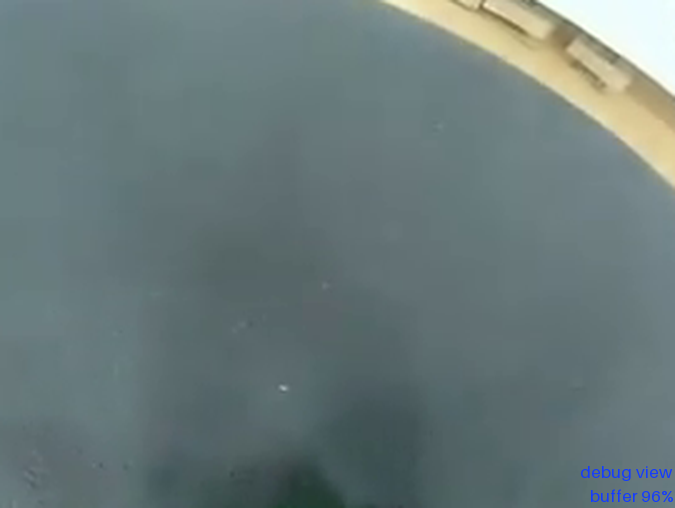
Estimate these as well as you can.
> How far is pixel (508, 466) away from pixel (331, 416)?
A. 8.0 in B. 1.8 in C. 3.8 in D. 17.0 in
B
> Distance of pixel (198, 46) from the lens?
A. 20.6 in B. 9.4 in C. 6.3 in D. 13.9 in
C
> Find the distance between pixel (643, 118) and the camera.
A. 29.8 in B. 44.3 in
B
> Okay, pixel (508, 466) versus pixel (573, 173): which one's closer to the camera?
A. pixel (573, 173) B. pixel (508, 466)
B
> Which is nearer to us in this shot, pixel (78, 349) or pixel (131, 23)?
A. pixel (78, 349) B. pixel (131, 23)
A
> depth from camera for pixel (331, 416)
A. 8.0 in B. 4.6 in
B
